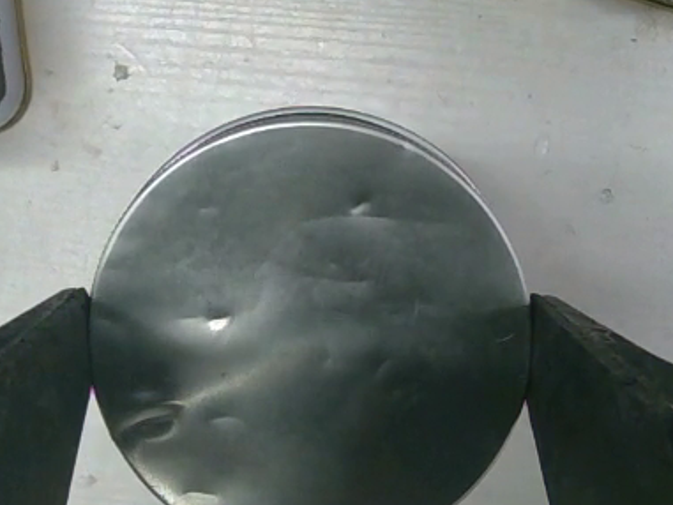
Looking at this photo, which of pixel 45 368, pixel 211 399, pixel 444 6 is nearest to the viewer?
pixel 45 368

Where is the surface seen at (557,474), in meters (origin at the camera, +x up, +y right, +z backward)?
(-0.037, 0.036, -0.129)

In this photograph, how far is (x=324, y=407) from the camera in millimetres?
139

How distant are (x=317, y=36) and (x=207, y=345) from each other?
9.6 cm

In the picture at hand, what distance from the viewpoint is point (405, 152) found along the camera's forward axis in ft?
0.436

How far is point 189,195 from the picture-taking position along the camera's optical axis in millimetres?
135

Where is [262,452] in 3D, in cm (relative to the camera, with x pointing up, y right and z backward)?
(-3.6, -1.4, -14.0)

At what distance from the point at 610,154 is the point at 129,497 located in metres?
0.162

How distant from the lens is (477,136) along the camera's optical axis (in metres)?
0.201

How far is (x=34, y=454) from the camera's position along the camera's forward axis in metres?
0.115

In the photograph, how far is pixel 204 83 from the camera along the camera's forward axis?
0.659 ft

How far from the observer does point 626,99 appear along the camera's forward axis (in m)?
0.199

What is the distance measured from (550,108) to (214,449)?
12.2cm

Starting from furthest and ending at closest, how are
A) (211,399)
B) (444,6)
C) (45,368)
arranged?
1. (444,6)
2. (211,399)
3. (45,368)

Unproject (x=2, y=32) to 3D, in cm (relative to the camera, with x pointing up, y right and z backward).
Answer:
(5.5, -8.4, -18.8)

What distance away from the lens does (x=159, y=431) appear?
0.141 meters

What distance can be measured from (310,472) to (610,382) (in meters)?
0.059

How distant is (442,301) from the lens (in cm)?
13.6

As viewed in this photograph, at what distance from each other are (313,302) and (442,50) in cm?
9.3

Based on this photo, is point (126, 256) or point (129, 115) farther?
point (129, 115)

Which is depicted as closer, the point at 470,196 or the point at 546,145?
the point at 470,196

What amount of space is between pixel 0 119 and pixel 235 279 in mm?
99
